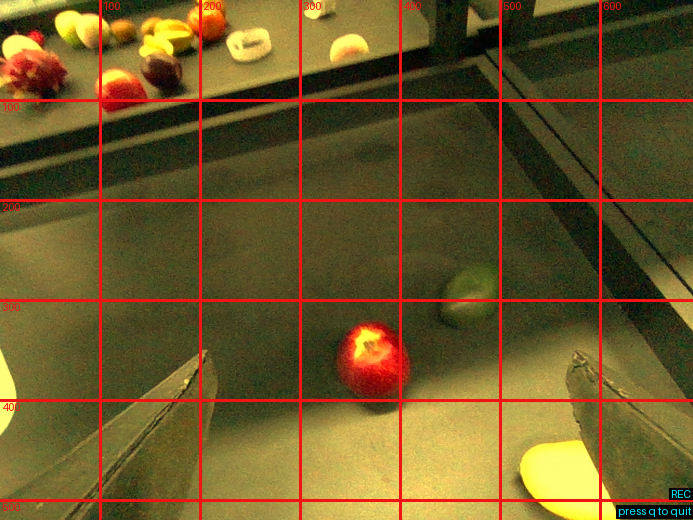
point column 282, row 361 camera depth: 508 mm
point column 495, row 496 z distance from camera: 397 mm
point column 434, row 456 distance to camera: 424 mm
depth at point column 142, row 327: 569 mm
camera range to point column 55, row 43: 1212 mm
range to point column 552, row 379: 451 mm
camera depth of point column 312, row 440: 449 mm
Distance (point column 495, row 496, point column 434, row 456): 63 mm
